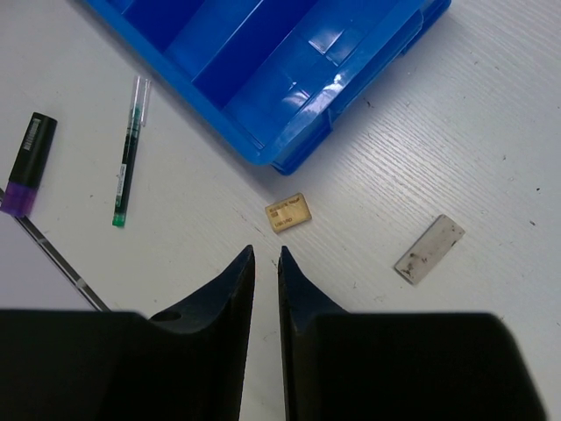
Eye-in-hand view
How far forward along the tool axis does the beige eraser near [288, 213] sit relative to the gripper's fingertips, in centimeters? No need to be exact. About 10 centimetres along the axis.
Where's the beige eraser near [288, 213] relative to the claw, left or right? Confirmed: right.
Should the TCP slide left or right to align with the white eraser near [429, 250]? Right for the white eraser near [429, 250].
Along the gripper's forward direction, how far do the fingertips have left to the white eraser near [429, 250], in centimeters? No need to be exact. The white eraser near [429, 250]: 6 centimetres.
